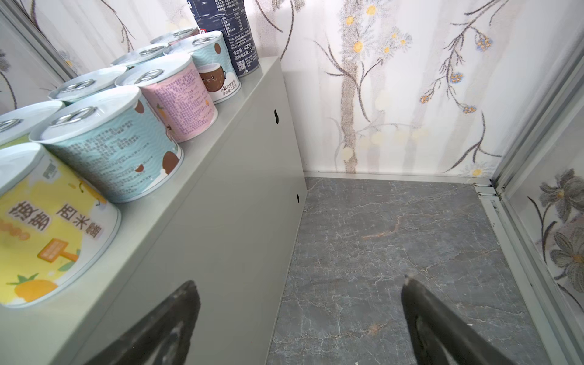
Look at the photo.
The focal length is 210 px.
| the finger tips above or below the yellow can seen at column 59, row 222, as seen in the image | below |
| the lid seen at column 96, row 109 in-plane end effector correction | 158 mm to the left, then 58 mm up |
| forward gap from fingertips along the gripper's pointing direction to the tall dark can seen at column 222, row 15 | 266 mm |
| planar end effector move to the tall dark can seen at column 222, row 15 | 98 mm to the left, then 140 mm up |
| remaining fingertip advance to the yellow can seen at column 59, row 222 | 36 mm |
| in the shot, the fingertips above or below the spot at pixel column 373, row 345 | above |
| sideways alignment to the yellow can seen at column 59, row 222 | 139 mm to the left |
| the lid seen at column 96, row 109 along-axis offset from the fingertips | 106 mm |
